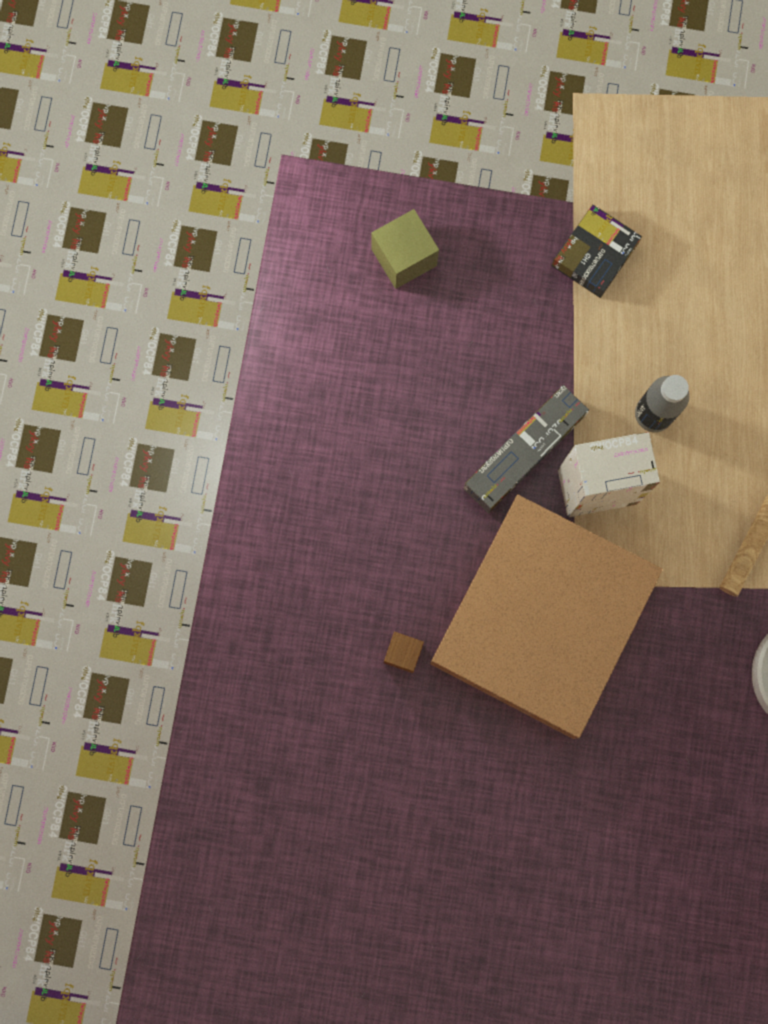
<question>What depth does the camera see the bottle near <662, 403> at (metres)? Answer in a sentence.</question>
<answer>Its depth is about 1.78 meters.</answer>
<question>Is the separation between the box near <526, 449> and the camera under 1.2 meters? Return a boolean.</question>
<answer>false</answer>
<question>Which is farther out, the spot at pixel <62, 689> or the spot at pixel <271, 806>? Tell me briefly.</question>
<answer>Farther: the spot at pixel <62, 689></answer>
<question>What depth would a depth sensor at the camera report for the spot at pixel <633, 327> (metres)? Tell me briefly.</question>
<answer>Around 1.91 meters.</answer>
<question>Give me the range from the camera to the spot at pixel <581, 255>. Measure in metres. Tell me briefly.</question>
<answer>About 1.90 meters.</answer>
<question>If I drew a straight line from the box near <526, 449> to the bottle near <662, 403>, how long would it be (metres)? Answer in a sentence.</question>
<answer>They're about 0.17 meters apart.</answer>
<question>I want to know how far the spot at pixel <566, 193> is from the camera. Measure in metres. Tell me briefly.</question>
<answer>2.72 meters from the camera.</answer>
<question>What is the depth value of the spot at pixel <83, 358> (metres)? Answer in a sentence.</question>
<answer>The spot at pixel <83, 358> sits about 2.66 meters away.</answer>
